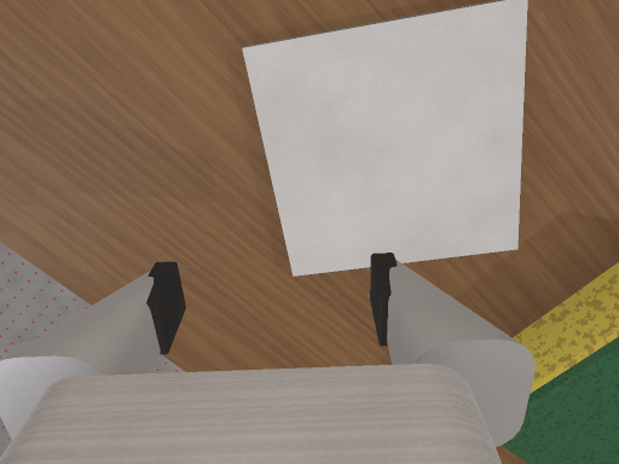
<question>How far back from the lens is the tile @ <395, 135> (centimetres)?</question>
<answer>17.8 cm.</answer>
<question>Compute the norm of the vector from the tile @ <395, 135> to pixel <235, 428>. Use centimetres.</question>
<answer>12.9 cm.</answer>
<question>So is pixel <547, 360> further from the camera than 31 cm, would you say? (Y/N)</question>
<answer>N.</answer>
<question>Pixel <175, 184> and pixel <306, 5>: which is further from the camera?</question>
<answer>Pixel <175, 184>.</answer>
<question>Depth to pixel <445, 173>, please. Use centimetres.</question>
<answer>18.5 cm.</answer>
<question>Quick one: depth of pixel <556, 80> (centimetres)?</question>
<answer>17.3 cm.</answer>
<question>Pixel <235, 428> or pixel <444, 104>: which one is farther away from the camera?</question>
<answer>Pixel <444, 104>.</answer>
